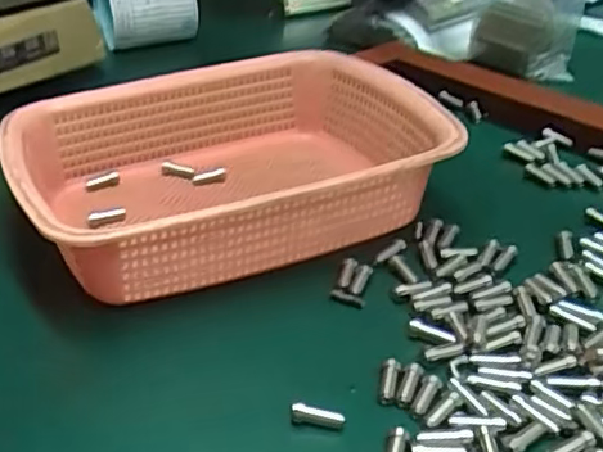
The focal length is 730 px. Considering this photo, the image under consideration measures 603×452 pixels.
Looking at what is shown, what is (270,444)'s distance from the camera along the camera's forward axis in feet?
1.228

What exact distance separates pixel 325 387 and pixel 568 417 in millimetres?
124

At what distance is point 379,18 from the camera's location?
861mm

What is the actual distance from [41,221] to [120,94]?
20.5 centimetres

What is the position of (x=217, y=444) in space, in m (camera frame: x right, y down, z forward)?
(-0.043, 0.114, 0.373)

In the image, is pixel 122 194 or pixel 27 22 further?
pixel 27 22

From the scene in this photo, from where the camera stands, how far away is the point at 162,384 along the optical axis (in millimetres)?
408

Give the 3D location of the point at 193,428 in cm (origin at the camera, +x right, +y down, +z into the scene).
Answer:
(-5.8, 10.8, 38.2)

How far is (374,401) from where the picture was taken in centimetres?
39.9

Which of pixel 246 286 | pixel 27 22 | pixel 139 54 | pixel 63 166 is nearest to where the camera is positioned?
pixel 246 286

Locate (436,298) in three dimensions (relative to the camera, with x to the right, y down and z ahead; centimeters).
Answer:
(8.3, 4.6, 46.8)

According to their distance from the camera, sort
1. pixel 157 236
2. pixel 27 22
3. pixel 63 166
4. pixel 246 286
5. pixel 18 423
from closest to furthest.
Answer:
1. pixel 18 423
2. pixel 157 236
3. pixel 246 286
4. pixel 63 166
5. pixel 27 22

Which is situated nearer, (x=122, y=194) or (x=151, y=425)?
(x=151, y=425)

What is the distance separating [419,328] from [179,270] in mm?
149

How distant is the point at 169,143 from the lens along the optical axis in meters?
0.618

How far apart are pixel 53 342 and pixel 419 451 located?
23.1 cm

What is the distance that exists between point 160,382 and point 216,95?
28.6cm

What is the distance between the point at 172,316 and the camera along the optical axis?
0.461m

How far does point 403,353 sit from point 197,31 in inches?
23.98

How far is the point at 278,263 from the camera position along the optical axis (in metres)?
0.486

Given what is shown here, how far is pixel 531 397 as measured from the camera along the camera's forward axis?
397 mm

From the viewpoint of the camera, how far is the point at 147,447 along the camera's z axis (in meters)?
0.369
